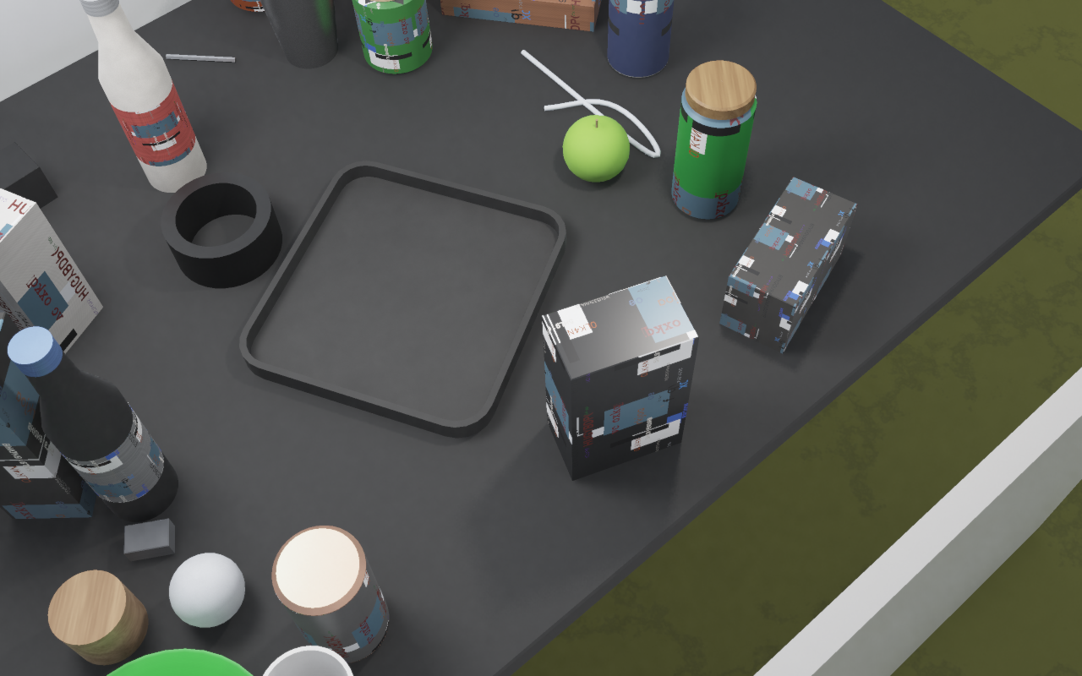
<question>Distance between the cylinder near [98, 618] and the can near [331, 591] please
Roughly is fine.</question>
<answer>20 cm</answer>
<question>What is the distance between the camera and the can near [331, 591]? Roughly is fine.</question>
<answer>77 cm</answer>
<question>How far does the camera sit from the cylinder near [98, 618]? Roughly is fine.</question>
<answer>84 cm</answer>
<question>Checking: how far is the spot at pixel [309, 325] from my camera right now? Roughly is fine.</question>
<answer>103 cm</answer>
<question>The spot at pixel [976, 478] — depth? Roughly is fine.</question>
<answer>65 cm</answer>
